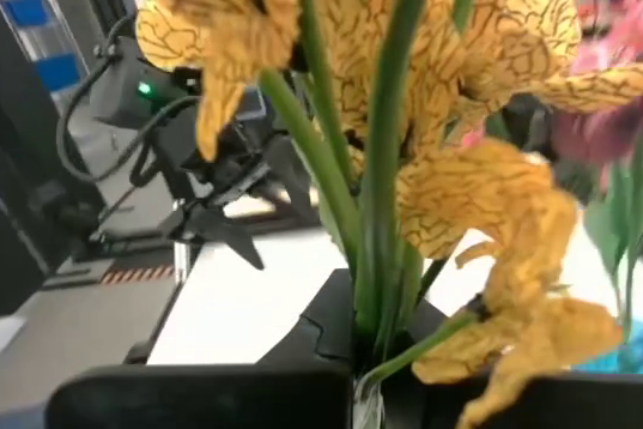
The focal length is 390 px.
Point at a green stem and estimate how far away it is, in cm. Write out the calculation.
Position in the image: (320, 161)
Edges: (271, 70), (357, 245)
Span in pixels = √((357 − 271)² + (245 − 70)²) = 195 px
Real span ≈ 3.7 cm
Distance = focal length × real span ÷ span in pixels = 390 × 3.7 ÷ 195 = 7.4 cm
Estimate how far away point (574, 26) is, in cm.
7.7
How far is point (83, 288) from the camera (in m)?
2.228
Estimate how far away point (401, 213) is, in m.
0.073
